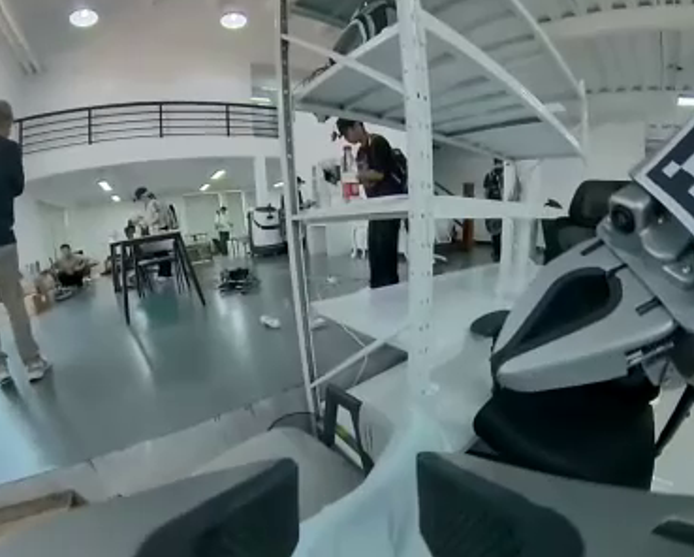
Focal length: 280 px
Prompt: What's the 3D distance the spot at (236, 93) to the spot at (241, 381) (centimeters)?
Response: 628.0 cm

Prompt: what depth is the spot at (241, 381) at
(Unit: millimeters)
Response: 1289 mm

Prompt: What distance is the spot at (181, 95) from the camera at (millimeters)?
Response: 4767 mm

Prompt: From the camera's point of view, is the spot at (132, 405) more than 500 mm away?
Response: Yep

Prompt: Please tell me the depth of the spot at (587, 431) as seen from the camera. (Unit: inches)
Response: 22.2 in

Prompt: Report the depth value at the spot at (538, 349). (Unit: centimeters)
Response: 14.0 cm

